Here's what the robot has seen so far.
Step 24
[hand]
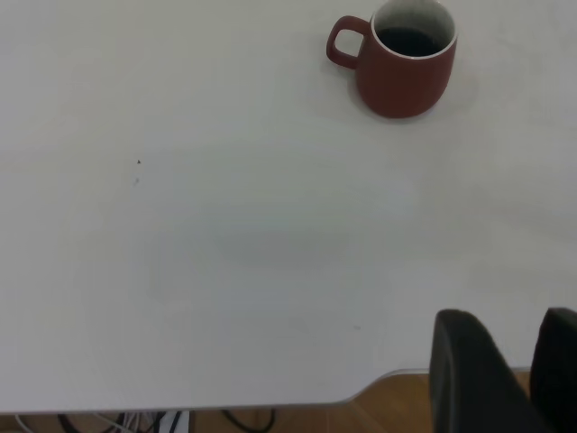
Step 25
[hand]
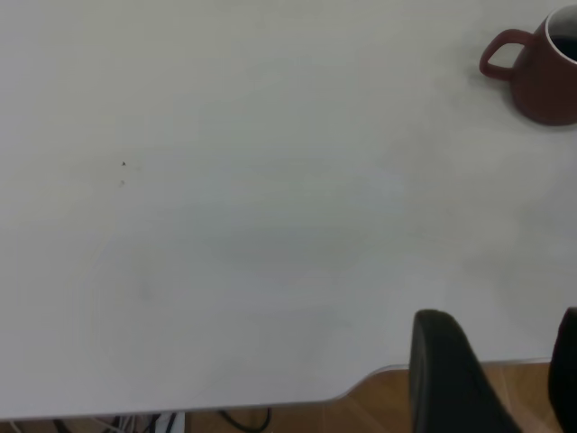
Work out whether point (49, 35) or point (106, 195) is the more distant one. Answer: point (49, 35)
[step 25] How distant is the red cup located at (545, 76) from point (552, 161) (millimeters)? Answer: 83
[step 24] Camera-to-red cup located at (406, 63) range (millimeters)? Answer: 498
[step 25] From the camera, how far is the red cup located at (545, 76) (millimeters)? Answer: 518
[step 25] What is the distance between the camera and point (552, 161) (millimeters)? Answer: 549
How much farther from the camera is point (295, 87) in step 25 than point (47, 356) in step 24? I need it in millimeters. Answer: 118
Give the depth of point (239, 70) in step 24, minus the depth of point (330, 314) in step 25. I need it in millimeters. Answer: 120
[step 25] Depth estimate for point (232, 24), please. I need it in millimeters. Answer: 627
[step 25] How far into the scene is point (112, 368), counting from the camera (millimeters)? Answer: 465
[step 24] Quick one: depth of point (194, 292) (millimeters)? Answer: 494
